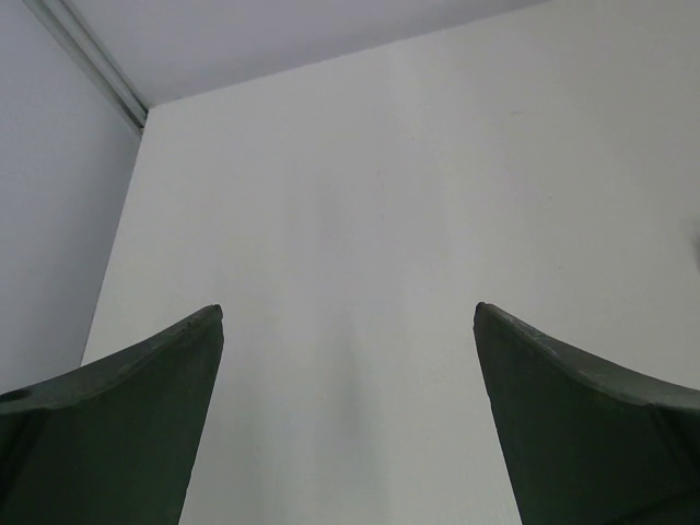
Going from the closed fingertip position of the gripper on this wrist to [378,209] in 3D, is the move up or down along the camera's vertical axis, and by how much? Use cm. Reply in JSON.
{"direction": "up", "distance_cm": 7.1}

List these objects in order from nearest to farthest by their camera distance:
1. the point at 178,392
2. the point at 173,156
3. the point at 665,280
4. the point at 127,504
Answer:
the point at 127,504 → the point at 178,392 → the point at 665,280 → the point at 173,156

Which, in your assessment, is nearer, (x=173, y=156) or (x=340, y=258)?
(x=340, y=258)

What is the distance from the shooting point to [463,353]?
0.316 m

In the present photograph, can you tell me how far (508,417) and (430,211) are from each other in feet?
0.945

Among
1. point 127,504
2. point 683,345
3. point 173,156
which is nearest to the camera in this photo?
point 127,504

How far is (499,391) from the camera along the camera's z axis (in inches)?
4.88

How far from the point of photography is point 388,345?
1.094 ft

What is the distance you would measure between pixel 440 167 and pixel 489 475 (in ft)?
0.883

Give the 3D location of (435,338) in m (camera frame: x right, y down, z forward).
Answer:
(0.063, 0.056, 0.328)

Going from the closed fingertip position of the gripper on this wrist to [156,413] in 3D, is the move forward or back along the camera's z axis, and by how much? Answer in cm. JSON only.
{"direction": "back", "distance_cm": 4.4}

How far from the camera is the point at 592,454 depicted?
75 millimetres

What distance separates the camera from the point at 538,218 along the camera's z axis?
360mm

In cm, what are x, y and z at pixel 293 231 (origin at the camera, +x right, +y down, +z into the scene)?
(-5.8, -3.3, 41.5)

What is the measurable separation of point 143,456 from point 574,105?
45.9 centimetres

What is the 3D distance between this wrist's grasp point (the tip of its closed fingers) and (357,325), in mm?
202

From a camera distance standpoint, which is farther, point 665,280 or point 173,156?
point 173,156

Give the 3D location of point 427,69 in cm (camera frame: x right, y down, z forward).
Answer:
(8.5, -22.8, 49.4)

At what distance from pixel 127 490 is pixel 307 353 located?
0.255m

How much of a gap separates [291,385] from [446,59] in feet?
1.321

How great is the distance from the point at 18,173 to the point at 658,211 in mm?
573

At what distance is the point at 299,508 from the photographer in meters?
0.289

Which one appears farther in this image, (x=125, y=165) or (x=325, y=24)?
(x=125, y=165)

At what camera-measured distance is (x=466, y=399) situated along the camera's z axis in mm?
300

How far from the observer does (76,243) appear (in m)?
0.463

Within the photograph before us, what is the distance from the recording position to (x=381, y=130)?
0.459m

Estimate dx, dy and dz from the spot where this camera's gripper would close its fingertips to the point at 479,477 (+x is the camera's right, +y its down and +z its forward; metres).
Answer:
(0.083, 0.119, 0.124)
